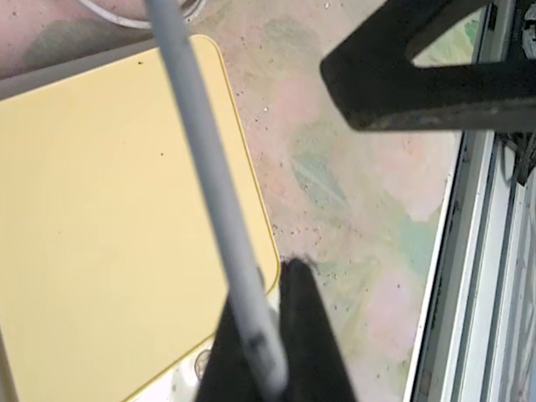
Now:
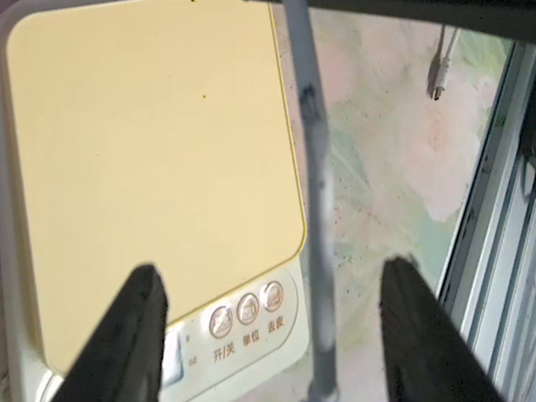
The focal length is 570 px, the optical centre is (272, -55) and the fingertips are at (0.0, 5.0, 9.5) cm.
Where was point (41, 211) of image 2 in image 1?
[9, 298]
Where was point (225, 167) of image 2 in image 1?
[191, 218]
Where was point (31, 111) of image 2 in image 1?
out of view
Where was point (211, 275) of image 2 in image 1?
[190, 323]
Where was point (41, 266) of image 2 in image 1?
[15, 351]
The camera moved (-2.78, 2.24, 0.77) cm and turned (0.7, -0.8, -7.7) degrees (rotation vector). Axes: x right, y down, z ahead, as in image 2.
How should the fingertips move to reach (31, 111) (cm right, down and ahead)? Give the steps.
Match in image 1: out of view, so can't triangulate
Estimated depth: about 20.6 cm
Right of the camera: about -8.6 cm
Down from the camera: about 5.6 cm
Offset = (right, down, depth) - fingertips = (-8.6, 5.6, 20.6) - (0.0, 5.0, 9.5) = (-8.6, 0.6, 11.1) cm
Between the fingers? no
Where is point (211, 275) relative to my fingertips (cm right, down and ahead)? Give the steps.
Match in image 1: (190, 323)
Lens distortion: small
Corrected for the turn = (190, 323) rotated by (-0.7, 0.8, 7.7) degrees = (147, 318)
Disparity in x = 147 - 211 = -64 px
Pixels from centre = 147 - 272 = -125 px
Depth = (focal length * move right - pixels from centre * move ahead) / disparity = (570 * (-2.78) - (-125) * 0.77) / (-64) = (-1584.6 - (-96.25)) / (-64) = -1488.35 / (-64) = 23.3 cm
Right of the camera: about -2.4 cm
Down from the camera: about 12.5 cm
Offset = (right, down, depth) - fingertips = (-2.4, 12.5, 23.3) - (0.0, 5.0, 9.5) = (-2.4, 7.5, 13.8) cm
Between the fingers? no
